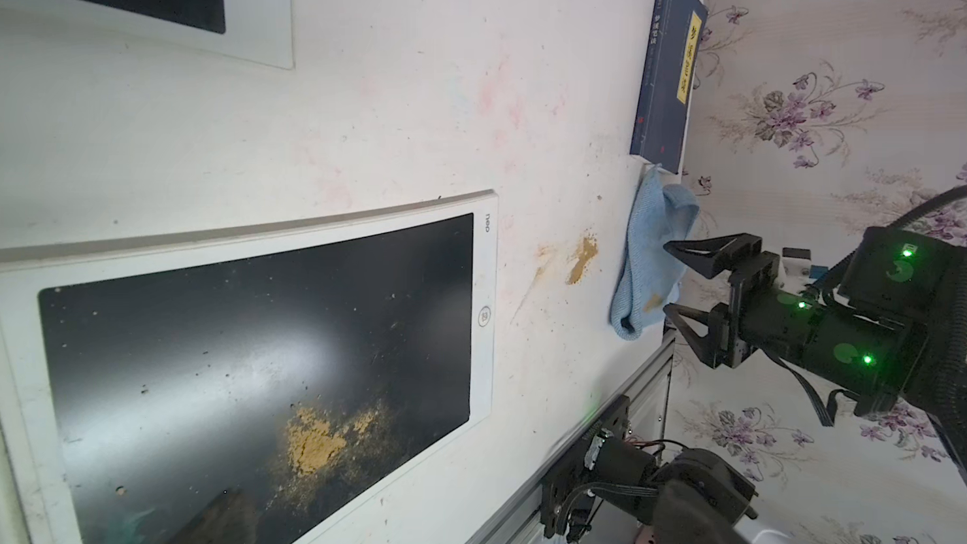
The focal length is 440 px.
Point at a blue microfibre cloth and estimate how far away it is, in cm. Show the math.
Pixel: (662, 216)
Edges: (634, 339), (671, 184)
Size in pixels = sqrt((671 - 634)^2 + (339 - 184)^2) = 159 px
Actual size ≈ 17.4 cm
Distance from the camera = focal length * actual size / size in pixels = 440 * 17.4 / 159 = 48.2 cm
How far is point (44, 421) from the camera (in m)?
0.140
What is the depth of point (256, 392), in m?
0.193
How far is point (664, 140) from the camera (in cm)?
50.7
